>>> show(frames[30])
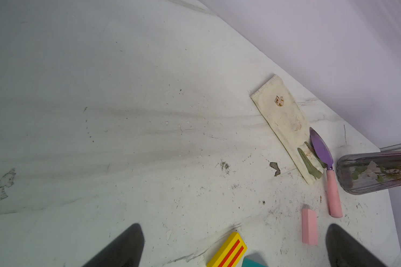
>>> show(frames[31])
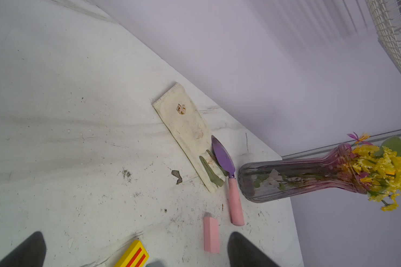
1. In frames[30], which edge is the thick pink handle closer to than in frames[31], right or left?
Right
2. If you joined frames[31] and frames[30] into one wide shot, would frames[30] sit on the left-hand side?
Yes
